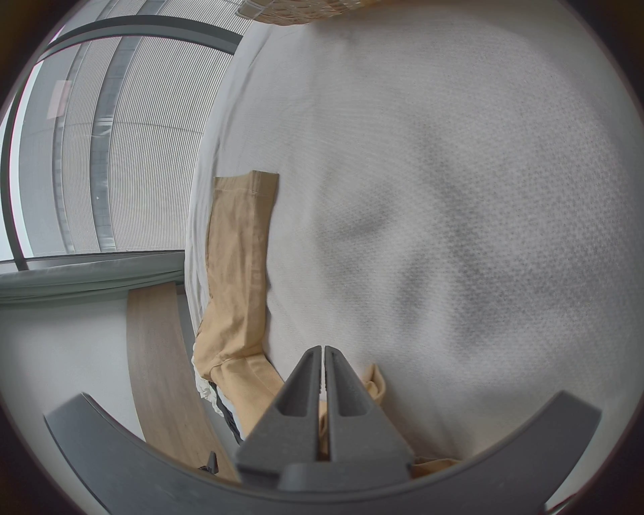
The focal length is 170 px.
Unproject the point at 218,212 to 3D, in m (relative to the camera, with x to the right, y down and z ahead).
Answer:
(-0.181, -0.082, 0.274)

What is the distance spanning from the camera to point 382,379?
0.077m

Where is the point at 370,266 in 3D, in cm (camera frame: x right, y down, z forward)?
(2.4, 0.4, 8.1)

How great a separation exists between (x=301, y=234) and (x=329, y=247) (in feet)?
0.092

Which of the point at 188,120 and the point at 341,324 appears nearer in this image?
the point at 341,324

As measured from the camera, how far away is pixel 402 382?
0.232 ft

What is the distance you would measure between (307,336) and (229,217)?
0.193m

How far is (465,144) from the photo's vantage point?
45mm

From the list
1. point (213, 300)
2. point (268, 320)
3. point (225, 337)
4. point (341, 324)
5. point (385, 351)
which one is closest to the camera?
point (385, 351)

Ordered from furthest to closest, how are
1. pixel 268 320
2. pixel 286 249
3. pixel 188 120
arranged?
1. pixel 188 120
2. pixel 268 320
3. pixel 286 249

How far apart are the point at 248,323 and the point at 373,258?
0.149 metres

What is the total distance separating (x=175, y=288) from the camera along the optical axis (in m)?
1.054

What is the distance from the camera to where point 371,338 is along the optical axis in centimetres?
8.3

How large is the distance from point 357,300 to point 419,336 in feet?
0.117

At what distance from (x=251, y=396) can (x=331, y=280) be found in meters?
0.147

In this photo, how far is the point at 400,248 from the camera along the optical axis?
0.069 metres

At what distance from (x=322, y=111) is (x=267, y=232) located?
0.346 feet

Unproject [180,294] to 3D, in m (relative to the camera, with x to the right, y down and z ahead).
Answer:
(-1.047, 0.266, 1.062)

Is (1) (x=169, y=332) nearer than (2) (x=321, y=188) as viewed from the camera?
No

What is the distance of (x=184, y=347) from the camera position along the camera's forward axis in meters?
0.801

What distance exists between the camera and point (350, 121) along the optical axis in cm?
8.1

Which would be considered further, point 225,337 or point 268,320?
point 225,337

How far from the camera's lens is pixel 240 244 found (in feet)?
0.575
